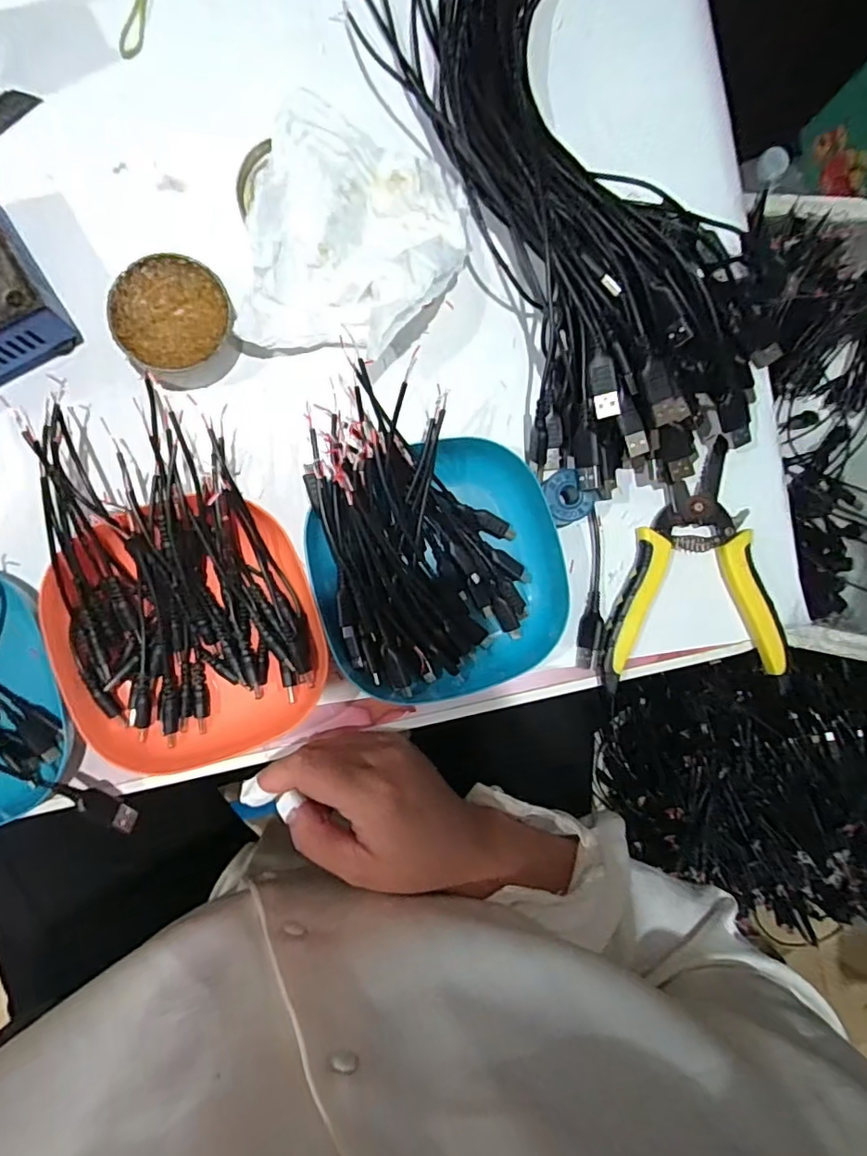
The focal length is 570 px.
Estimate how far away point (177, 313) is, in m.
0.306
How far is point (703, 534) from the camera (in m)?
0.347
